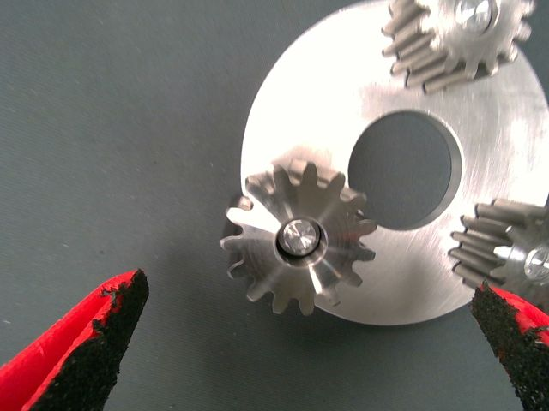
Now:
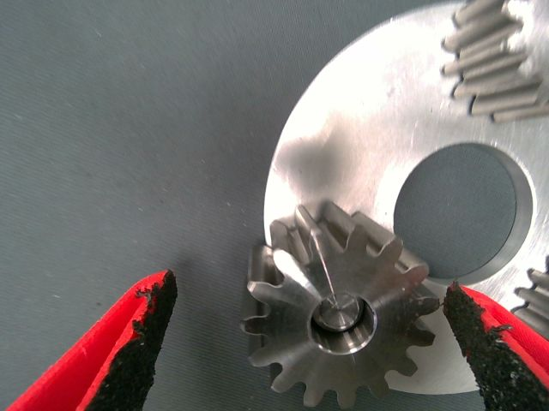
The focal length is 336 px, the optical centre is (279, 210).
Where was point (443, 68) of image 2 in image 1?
[383, 49]
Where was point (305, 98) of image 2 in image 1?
[272, 74]
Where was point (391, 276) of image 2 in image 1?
[337, 203]
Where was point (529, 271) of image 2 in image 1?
[462, 217]
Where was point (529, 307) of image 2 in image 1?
[463, 247]
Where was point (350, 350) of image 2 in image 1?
[308, 265]
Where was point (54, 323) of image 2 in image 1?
[63, 269]
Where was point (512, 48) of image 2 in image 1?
[423, 28]
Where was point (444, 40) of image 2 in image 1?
[382, 27]
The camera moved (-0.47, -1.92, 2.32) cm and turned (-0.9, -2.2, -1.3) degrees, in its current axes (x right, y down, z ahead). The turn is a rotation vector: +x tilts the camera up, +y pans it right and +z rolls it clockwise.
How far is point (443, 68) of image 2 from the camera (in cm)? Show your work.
In image 1: (383, 49)
Lens distortion: small
With the camera's turn undone = (383, 49) rotated by (0.9, 2.2, 1.3) degrees = (402, 43)
Parallax in x = 402 − 443 = -41 px
Pixels from centre = 402 − 279 = 123 px
Depth = (focal length × move right − pixels from centre × move ahead) ÷ parallax = (336 × (-0.47) − 123 × 2.32) ÷ (-41) = (-157.92 − 285.36) ÷ (-41) = -443.28 ÷ (-41) = 10.8 cm
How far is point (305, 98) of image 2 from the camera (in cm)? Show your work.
In image 1: (272, 74)
Lens distortion: small
With the camera's turn undone = (272, 74) rotated by (0.9, 2.2, 1.3) degrees = (288, 68)
Parallax in y = 68 − 98 = -30 px
Pixels from centre = 68 − 210 = -142 px
Depth = (focal length × move down − pixels from centre × move ahead) ÷ parallax = (336 × (-1.92) − (-142) × 2.32) ÷ (-30) = (-645.12 − (-329.44)) ÷ (-30) = -315.68 ÷ (-30) = 10.5 cm
